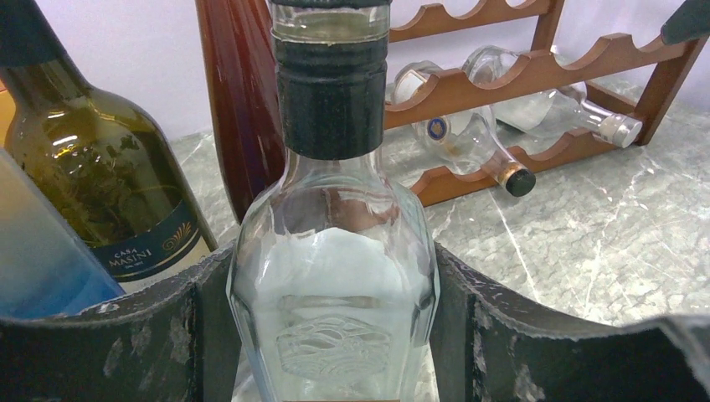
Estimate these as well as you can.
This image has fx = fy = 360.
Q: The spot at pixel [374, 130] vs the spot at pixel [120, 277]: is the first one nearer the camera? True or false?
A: True
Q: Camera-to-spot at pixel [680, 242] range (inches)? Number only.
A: 13.7
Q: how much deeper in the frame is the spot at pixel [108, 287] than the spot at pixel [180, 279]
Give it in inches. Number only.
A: 2.1
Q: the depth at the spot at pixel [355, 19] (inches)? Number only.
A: 3.2
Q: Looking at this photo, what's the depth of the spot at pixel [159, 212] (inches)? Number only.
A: 8.0
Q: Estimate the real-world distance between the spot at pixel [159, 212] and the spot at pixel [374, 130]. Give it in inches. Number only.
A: 6.2
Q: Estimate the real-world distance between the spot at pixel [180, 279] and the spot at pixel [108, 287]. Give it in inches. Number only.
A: 3.1
